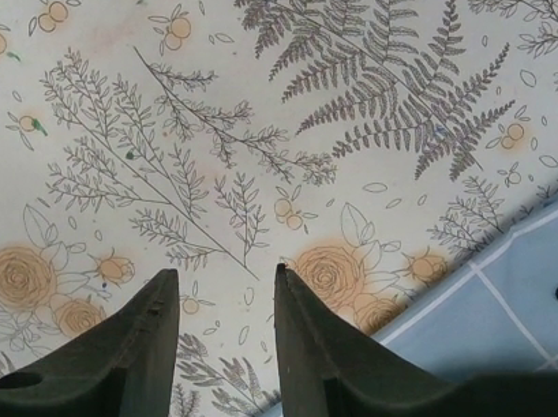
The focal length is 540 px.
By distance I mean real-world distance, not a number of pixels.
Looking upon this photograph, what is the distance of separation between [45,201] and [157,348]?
0.205 m

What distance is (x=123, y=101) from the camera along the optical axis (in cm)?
26.8

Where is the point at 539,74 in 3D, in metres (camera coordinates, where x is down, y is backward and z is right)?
(-0.067, -0.278, 0.129)

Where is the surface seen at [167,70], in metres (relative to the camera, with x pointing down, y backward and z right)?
(-0.069, -0.265, -0.056)

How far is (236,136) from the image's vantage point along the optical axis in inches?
10.88

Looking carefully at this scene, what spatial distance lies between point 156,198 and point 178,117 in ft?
0.146

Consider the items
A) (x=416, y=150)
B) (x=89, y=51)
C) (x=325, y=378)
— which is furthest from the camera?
(x=416, y=150)

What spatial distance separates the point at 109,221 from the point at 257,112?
0.098 meters

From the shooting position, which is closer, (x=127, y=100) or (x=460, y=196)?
(x=127, y=100)

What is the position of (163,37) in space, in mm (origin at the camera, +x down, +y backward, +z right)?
(-85, -261, -58)

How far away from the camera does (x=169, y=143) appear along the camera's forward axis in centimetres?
27.5

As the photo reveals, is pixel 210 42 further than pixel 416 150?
No

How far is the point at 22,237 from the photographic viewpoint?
0.930 feet

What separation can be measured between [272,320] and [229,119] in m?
0.116

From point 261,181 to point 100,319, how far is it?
4.80 inches

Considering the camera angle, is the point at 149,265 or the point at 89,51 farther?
the point at 149,265

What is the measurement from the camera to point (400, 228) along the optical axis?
0.295 metres

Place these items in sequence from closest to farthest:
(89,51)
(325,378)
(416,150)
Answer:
(325,378) → (89,51) → (416,150)

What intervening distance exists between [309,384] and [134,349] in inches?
1.14

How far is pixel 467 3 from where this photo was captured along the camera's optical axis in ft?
0.874

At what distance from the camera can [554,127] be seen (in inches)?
11.23

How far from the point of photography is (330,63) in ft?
0.885

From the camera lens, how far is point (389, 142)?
282 millimetres
